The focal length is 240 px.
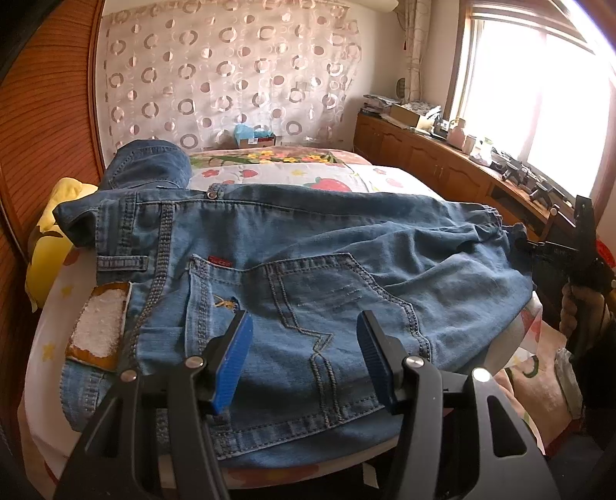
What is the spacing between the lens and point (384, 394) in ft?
0.223

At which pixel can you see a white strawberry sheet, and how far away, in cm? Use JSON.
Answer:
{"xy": [320, 175], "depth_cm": 43.3}

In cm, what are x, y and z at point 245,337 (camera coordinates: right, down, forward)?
(-2.8, 3.8, 10.3)

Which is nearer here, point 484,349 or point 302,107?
point 484,349

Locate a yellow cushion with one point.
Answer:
(48, 239)

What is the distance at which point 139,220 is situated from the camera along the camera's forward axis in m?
0.164

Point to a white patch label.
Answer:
[101, 327]

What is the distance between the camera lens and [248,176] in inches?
15.63

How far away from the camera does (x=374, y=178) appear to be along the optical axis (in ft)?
1.516

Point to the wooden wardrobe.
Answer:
[42, 127]

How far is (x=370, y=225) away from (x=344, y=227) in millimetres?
29

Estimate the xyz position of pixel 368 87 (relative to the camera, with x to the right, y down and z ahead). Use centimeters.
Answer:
(61.2, -164.4, 182.0)

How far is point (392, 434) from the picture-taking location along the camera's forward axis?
11.3cm

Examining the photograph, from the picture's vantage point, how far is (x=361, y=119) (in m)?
1.970

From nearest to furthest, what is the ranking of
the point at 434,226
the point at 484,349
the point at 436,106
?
1. the point at 484,349
2. the point at 434,226
3. the point at 436,106

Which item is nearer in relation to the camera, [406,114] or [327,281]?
[327,281]

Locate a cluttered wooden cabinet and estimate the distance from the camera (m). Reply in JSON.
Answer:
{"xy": [443, 162], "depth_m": 1.283}

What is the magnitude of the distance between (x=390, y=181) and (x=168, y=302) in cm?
46.8

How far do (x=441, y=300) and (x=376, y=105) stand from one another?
86.54 inches

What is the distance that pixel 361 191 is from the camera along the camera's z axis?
40.3cm

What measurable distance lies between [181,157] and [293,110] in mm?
1822

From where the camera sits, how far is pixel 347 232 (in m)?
0.218
